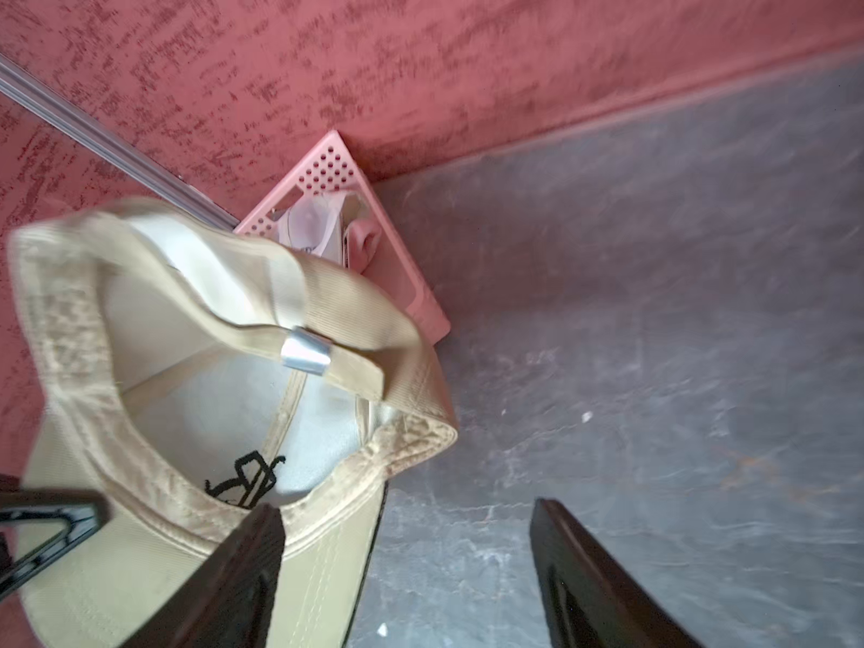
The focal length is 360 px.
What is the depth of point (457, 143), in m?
0.49
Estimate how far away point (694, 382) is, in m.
0.26
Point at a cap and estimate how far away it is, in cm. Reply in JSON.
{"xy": [241, 379], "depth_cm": 23.7}
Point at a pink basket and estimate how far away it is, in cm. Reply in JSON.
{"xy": [327, 169], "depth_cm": 54.4}
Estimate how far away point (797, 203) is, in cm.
26.7
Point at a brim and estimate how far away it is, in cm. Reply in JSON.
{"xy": [100, 592], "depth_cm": 18.6}
